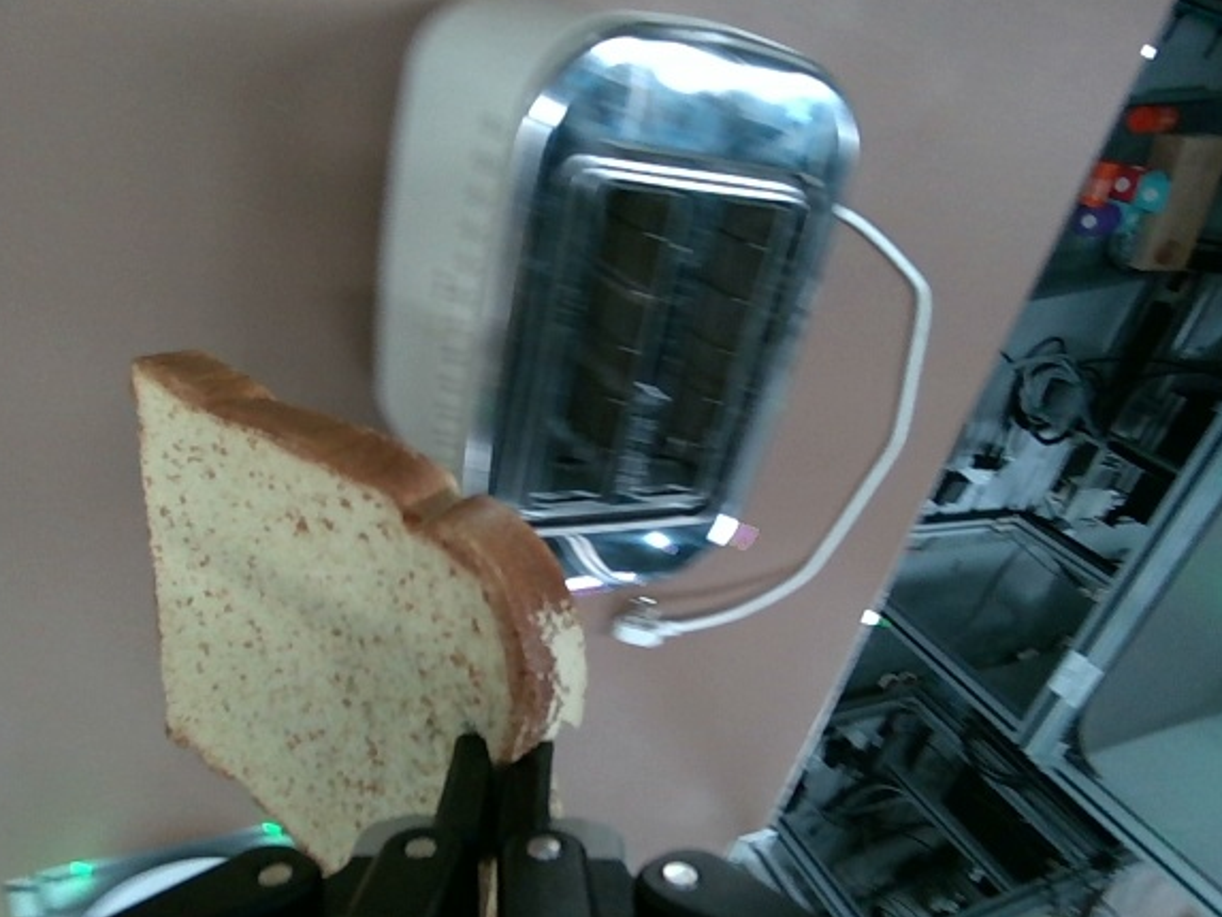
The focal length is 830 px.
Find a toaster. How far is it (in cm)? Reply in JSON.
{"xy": [615, 182], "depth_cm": 30.4}
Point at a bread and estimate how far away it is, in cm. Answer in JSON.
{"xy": [359, 615], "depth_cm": 16.5}
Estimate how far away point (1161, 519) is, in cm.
116.3
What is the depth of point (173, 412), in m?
0.189
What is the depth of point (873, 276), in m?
0.624
